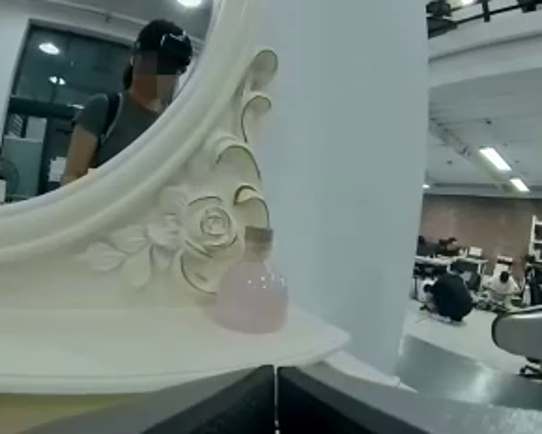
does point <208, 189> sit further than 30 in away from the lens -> No
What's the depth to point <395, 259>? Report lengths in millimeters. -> 611 mm
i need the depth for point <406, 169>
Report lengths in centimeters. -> 61.4 cm
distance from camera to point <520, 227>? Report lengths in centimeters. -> 345.5 cm
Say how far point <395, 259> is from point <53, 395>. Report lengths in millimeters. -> 638 mm
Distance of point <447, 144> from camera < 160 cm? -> No
